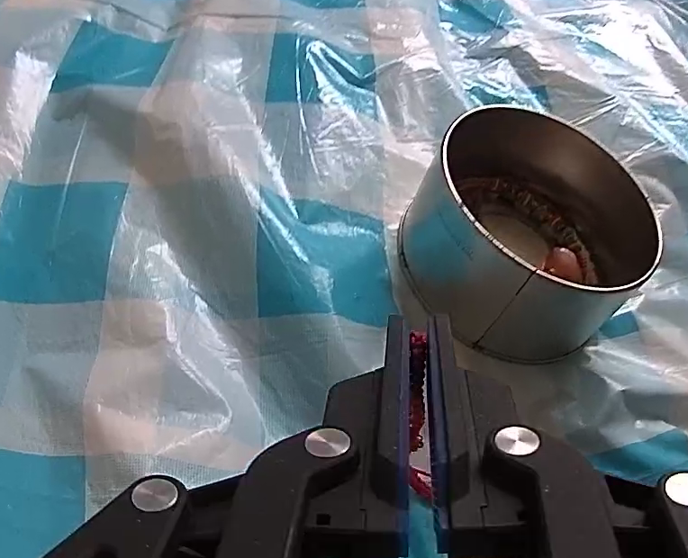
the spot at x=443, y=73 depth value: 0.289 metres
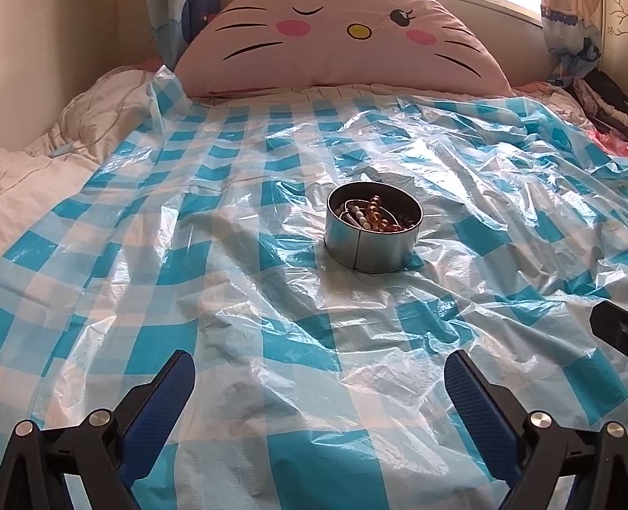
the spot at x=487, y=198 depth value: 0.351 metres
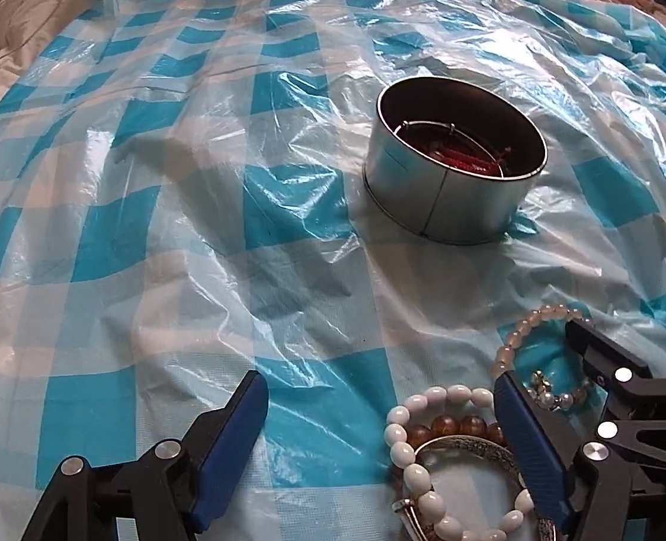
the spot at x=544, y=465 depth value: 0.068 metres
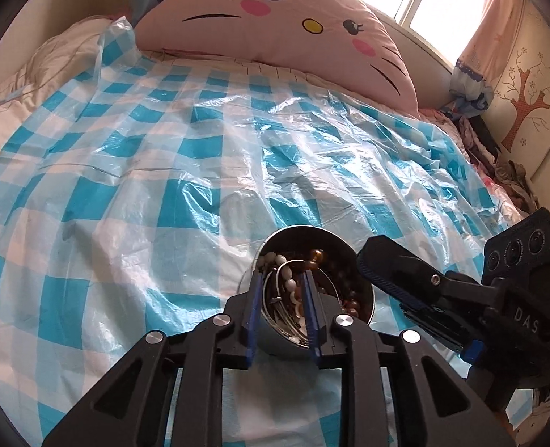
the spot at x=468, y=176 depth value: 0.427 metres
